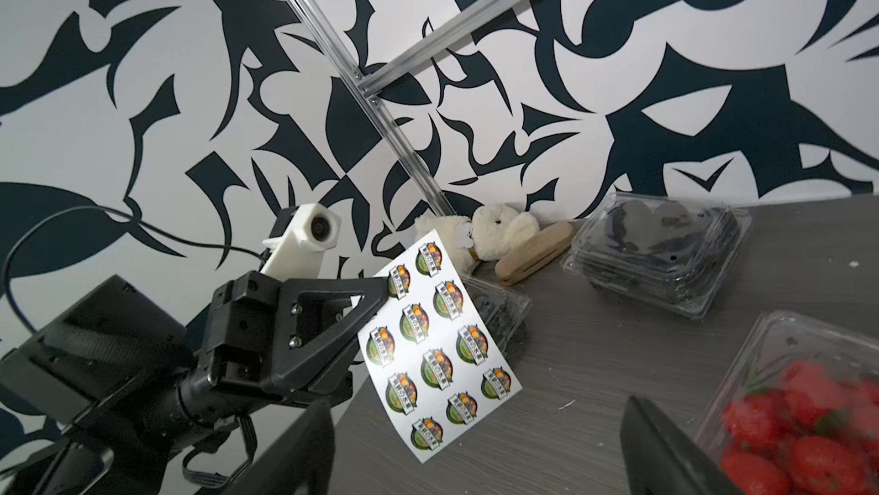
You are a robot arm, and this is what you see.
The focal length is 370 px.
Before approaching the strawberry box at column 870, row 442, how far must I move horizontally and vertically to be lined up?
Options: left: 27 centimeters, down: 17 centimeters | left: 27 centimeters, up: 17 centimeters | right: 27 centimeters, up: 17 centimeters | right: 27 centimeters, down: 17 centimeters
right: 27 centimeters, down: 17 centimeters

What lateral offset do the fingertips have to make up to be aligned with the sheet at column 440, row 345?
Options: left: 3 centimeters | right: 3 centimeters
left: 3 centimeters

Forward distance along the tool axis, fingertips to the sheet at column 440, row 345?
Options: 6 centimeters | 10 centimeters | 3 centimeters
10 centimeters

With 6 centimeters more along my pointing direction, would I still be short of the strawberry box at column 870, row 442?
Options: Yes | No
Yes

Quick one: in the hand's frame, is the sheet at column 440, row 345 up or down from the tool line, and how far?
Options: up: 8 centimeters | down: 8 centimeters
down: 8 centimeters

